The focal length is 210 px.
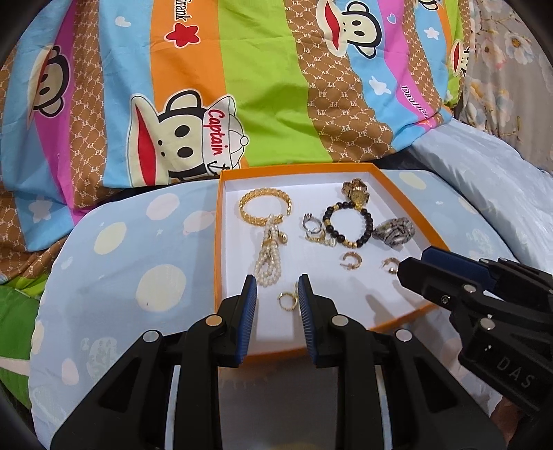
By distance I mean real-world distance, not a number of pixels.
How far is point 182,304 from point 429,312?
0.686ft

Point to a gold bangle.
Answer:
(264, 207)

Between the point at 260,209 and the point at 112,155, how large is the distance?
296 millimetres

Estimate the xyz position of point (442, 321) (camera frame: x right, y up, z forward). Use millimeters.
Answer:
(145, -85, 129)

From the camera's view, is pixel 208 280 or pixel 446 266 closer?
pixel 446 266

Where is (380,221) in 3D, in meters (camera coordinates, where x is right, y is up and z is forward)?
(0.119, 0.004, 0.224)

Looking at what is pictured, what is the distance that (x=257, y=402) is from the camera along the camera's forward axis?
0.100 metres

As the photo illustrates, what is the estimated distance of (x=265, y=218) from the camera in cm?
22.1

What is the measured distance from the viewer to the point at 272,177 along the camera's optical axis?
0.258 m

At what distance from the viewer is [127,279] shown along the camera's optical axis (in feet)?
0.535

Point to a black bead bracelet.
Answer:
(347, 223)

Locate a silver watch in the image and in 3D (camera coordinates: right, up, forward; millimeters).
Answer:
(394, 232), at (115, -7, 185)

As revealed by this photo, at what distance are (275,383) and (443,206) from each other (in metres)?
0.314

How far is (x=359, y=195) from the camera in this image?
241 mm

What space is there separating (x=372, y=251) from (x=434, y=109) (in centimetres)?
56.2

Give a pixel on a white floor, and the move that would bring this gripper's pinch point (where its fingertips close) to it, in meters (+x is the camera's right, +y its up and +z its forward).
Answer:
(380, 305), offset (0.085, -0.031, 0.019)

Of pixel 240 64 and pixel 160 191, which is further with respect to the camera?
pixel 240 64

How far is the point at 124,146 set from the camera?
0.913 feet

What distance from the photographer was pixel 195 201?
0.804 ft

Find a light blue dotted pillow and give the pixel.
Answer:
(138, 277)

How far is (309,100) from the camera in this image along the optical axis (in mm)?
345

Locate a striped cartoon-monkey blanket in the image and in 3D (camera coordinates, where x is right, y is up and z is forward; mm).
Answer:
(242, 87), at (-58, 236, 307)

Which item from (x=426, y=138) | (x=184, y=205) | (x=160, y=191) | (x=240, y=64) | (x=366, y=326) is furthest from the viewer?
(x=426, y=138)
